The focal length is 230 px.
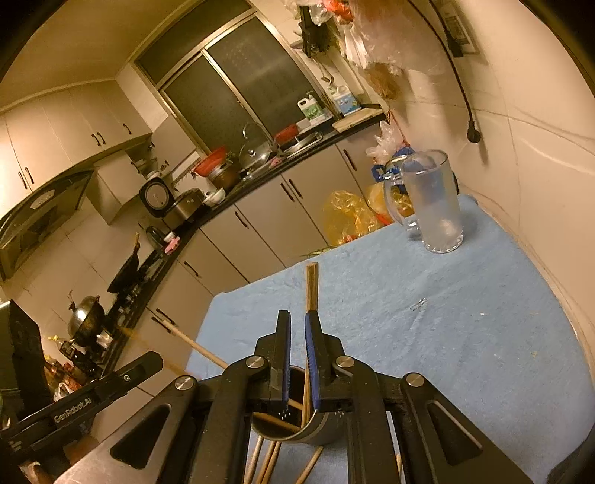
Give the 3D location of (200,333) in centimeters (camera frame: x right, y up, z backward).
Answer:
(-23.7, -19.4, -53.0)

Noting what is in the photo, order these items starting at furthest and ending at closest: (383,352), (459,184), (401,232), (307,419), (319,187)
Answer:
(319,187) → (459,184) → (401,232) → (383,352) → (307,419)

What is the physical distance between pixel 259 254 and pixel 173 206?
0.717m

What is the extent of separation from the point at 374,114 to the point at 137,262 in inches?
61.99

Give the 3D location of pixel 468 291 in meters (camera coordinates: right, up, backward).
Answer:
(0.238, -0.046, -0.240)

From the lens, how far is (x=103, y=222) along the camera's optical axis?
1.253m

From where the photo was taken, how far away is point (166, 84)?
4.398ft

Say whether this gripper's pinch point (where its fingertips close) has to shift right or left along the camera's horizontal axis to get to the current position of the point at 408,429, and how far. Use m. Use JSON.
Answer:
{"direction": "right", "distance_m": 0.034}

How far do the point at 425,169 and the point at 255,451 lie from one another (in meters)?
0.443

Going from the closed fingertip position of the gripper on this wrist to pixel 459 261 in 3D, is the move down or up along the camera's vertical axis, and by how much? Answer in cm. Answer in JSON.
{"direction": "up", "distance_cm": 3.0}

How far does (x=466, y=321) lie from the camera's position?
21.6 cm

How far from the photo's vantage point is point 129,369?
124 millimetres

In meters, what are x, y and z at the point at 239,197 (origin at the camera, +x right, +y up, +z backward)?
(-0.338, 0.370, -1.372)

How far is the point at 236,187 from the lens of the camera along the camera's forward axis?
1547 millimetres

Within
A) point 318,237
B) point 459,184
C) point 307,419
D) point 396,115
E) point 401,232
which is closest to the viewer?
point 307,419

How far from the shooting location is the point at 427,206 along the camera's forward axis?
0.281 metres

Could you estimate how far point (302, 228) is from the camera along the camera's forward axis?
1477 millimetres

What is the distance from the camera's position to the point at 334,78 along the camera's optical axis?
1.222 meters

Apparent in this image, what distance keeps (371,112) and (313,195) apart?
604mm

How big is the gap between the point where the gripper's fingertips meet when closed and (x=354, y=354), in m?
0.199

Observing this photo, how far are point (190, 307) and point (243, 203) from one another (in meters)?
0.709

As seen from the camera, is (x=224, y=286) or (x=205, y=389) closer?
(x=205, y=389)

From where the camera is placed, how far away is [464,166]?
49.5 centimetres

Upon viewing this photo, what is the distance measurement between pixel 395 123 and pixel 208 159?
1304mm

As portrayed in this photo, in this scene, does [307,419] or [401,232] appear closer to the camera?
[307,419]

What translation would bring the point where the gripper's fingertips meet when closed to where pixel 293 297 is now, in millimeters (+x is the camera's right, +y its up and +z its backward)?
(0, -42, -315)

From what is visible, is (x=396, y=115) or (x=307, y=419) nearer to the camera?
(x=307, y=419)
